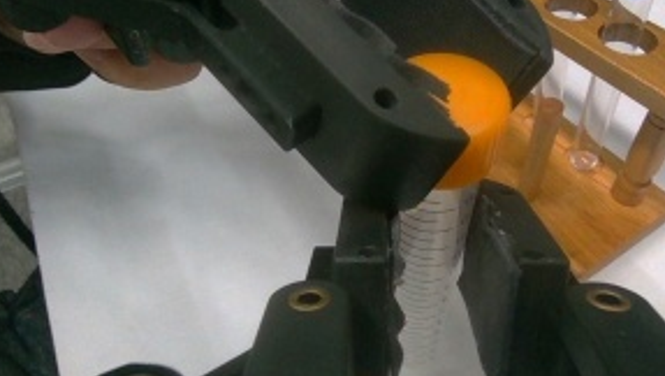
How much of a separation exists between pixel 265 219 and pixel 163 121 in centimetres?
10.5

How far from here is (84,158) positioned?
0.994ft

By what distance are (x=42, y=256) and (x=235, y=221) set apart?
0.095 m

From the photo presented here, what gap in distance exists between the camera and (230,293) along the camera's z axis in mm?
235

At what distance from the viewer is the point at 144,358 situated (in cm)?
22.0

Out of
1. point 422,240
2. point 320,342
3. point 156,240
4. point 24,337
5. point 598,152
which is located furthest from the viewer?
point 24,337

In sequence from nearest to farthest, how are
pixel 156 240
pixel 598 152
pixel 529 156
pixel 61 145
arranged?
pixel 529 156 < pixel 598 152 < pixel 156 240 < pixel 61 145

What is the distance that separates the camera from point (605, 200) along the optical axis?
0.226m

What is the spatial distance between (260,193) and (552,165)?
0.495 ft

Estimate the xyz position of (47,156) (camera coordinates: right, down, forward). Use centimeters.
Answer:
(-16.4, -1.8, 30.8)

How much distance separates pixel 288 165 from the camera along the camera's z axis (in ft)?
0.926

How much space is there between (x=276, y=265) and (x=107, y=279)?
0.080 meters

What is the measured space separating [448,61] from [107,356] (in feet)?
0.661

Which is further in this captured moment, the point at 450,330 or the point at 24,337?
the point at 24,337

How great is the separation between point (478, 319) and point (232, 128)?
0.241 meters

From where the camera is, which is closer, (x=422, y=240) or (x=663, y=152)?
(x=422, y=240)

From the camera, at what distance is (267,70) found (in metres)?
0.072

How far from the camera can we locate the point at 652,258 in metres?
0.221

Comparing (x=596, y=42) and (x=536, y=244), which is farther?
(x=596, y=42)

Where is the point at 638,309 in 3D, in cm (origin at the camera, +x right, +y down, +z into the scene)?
(4.2, 1.7, 6.6)

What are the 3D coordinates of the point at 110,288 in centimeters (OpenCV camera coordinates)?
(-10.3, 4.7, 24.4)

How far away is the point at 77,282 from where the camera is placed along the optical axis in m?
0.248

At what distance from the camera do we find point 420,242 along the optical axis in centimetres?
9.0
